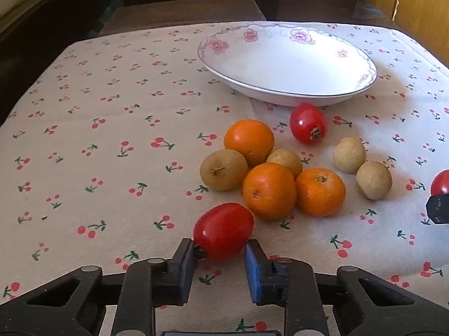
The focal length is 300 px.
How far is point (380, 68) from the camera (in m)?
0.341
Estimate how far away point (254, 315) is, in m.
0.147
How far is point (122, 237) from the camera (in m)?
0.179
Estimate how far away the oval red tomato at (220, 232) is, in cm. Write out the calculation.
Physical size ≈ 3.1 cm
Edges: (203, 249), (247, 209)
Apparent size = √((247 - 203)² + (249 - 209)²) = 59 px
Depth = focal length · physical size / apparent size = 300 · 3.1 / 59 = 15.8 cm
